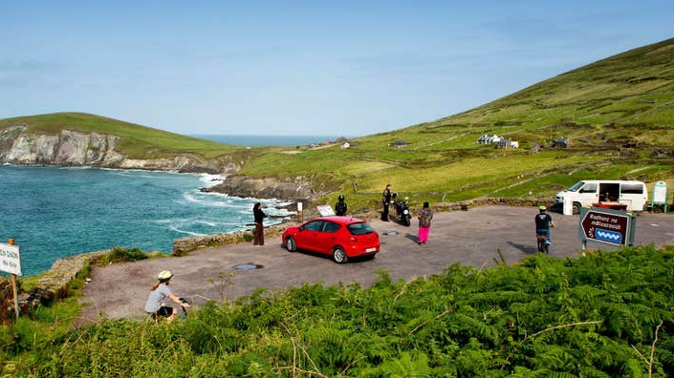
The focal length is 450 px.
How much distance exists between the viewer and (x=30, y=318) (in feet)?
40.7

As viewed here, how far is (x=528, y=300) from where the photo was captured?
29.1 feet

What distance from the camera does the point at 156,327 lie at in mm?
8803

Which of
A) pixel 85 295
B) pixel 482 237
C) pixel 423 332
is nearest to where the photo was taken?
pixel 423 332

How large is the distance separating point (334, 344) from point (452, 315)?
232 cm

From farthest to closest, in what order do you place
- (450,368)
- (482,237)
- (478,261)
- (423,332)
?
(482,237), (478,261), (423,332), (450,368)

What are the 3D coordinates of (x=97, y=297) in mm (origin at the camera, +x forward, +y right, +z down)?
(14708, -8232, 3726)

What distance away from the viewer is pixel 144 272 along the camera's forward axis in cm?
1766

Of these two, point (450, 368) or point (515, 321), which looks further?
point (515, 321)

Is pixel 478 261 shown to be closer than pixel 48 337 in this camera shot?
No

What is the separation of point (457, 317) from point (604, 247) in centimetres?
1731

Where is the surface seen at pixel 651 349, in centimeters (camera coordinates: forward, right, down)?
(584, 397, 205)

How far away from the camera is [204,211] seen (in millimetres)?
74032

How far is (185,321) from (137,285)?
7475 mm

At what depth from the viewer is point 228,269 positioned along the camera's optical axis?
17904mm

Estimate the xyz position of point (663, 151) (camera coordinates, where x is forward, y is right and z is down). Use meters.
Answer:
(71.91, 49.80, -5.67)

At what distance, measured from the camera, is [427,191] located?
63.3 m

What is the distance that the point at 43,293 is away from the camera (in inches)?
543

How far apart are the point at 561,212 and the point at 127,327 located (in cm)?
3108

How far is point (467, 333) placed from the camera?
7.51 metres

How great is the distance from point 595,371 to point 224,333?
20.0 ft

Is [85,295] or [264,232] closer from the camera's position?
[85,295]

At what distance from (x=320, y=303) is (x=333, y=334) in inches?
133
